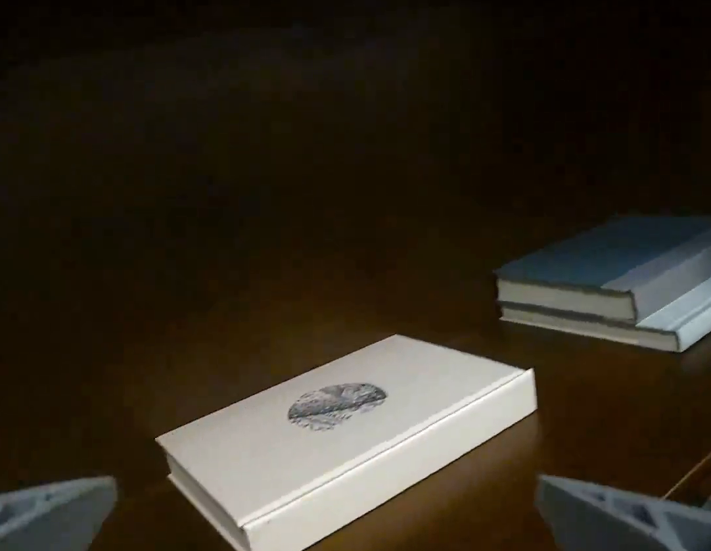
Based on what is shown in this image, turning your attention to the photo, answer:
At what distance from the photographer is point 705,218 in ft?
2.25

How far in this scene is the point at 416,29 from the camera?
576mm

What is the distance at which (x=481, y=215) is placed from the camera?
641mm

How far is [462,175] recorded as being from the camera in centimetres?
62.1

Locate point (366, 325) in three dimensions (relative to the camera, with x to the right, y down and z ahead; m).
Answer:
(0.012, 0.044, 0.572)

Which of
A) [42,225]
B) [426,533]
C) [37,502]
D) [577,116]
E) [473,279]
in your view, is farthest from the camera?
[577,116]

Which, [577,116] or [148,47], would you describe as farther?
[577,116]

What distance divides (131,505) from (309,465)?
0.496 ft

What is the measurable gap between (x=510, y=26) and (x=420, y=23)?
0.12m

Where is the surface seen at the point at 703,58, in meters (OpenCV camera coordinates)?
(0.361, -0.226, 0.648)

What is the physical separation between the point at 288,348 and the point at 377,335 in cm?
9.2

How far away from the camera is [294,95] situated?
1.677 feet

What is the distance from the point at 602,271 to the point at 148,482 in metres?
0.43

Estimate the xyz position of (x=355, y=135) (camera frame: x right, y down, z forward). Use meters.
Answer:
(0.001, -0.120, 0.547)

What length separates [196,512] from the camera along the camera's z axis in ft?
1.36

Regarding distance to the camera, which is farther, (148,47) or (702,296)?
(702,296)

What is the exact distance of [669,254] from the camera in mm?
590

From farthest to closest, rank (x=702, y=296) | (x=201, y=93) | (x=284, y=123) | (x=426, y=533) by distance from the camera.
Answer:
(x=702, y=296), (x=284, y=123), (x=201, y=93), (x=426, y=533)

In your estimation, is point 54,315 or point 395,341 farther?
point 395,341

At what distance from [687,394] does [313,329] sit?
11.37 inches

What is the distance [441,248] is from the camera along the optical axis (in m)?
0.62

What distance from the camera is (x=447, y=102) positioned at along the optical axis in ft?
1.98

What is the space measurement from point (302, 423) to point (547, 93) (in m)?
0.45
